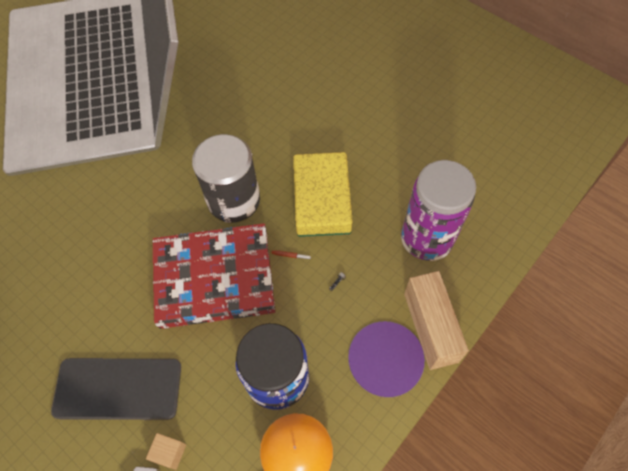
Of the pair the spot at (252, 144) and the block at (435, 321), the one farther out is the spot at (252, 144).
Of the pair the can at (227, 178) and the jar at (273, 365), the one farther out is the can.
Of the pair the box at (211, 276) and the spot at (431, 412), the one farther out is the spot at (431, 412).
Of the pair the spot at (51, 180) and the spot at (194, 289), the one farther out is the spot at (51, 180).
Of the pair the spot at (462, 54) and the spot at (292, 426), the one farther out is the spot at (462, 54).
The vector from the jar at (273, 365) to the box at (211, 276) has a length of 7.0 inches.
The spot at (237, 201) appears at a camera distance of 29.1 inches.
